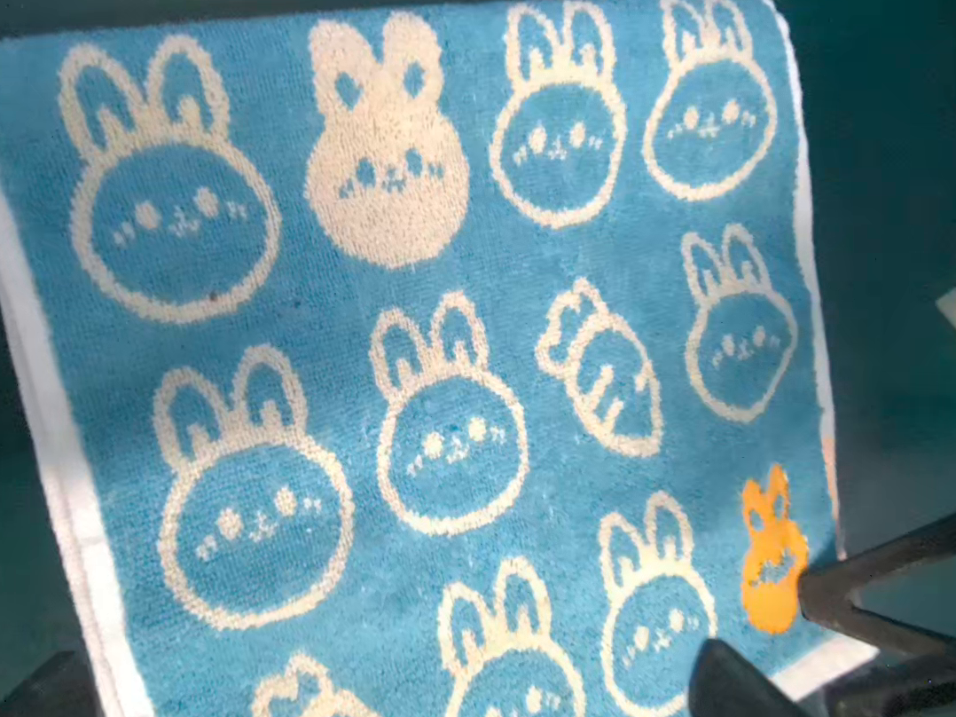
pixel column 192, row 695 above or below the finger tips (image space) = Below
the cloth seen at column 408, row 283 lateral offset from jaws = Right: 7 mm
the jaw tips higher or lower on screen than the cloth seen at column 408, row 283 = Lower
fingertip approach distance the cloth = 93 mm
